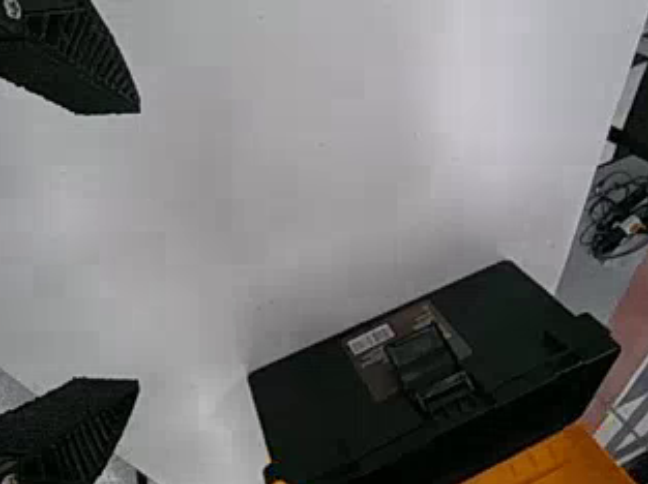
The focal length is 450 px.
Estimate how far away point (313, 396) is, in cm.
43.7
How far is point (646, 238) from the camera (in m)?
2.26
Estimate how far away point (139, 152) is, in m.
0.28
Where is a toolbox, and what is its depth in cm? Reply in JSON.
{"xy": [334, 408], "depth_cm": 42.2}
